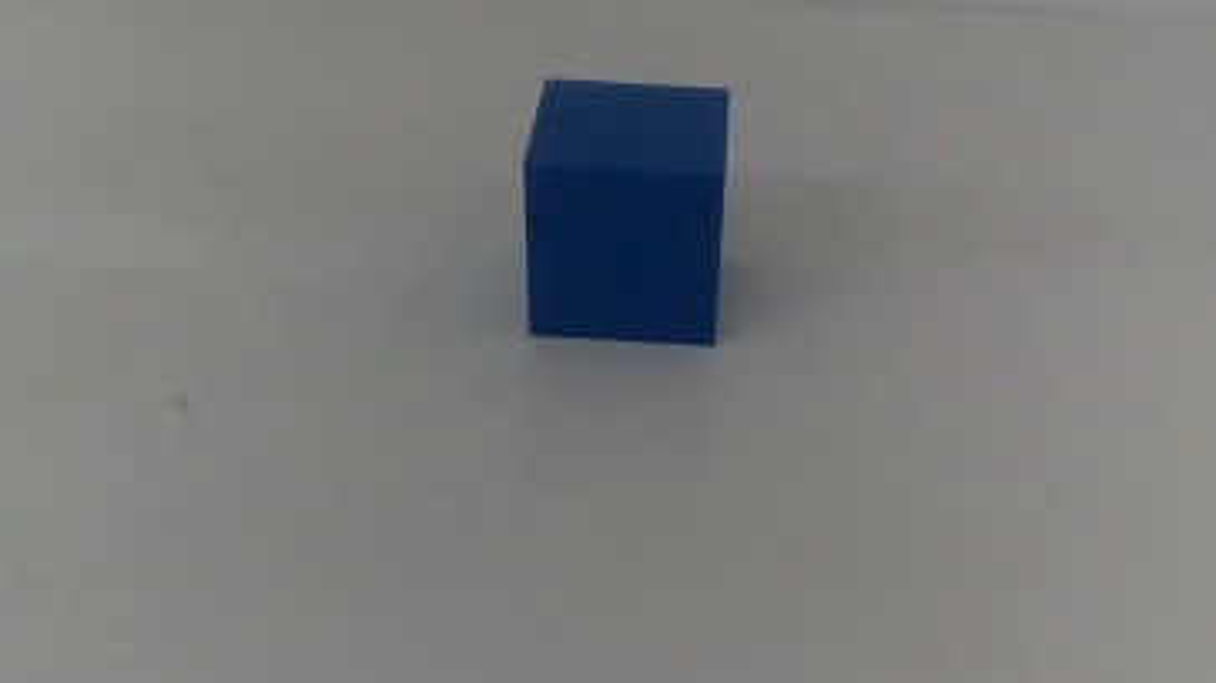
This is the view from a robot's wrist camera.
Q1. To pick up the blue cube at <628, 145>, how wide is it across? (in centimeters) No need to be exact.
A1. Somewhere near 5 centimeters.

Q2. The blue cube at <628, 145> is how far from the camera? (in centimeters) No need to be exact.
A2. Somewhere near 39 centimeters.

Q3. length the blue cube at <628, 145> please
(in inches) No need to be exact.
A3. Probably 3 inches.

